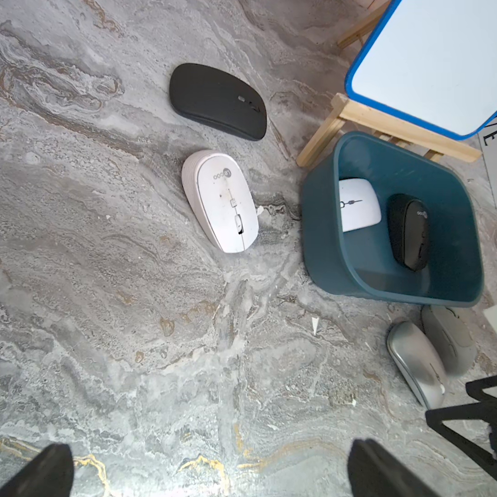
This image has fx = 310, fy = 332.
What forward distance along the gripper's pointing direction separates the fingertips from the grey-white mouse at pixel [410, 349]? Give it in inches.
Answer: Approximately 9.0 in.
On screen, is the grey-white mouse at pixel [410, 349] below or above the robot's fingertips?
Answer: In the picture, the grey-white mouse at pixel [410, 349] is above the robot's fingertips.
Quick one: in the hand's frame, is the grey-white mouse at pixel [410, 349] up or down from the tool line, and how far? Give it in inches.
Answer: You'd move 5.9 in down.
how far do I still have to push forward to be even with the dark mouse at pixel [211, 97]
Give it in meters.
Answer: About 0.285 m, forward only.
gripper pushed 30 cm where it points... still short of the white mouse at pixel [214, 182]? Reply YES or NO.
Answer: NO
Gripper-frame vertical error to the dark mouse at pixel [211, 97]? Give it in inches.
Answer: Shift 4.0 in up.
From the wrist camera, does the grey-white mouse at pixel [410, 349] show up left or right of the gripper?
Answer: Right!
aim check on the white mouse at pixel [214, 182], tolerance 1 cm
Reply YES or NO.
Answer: NO
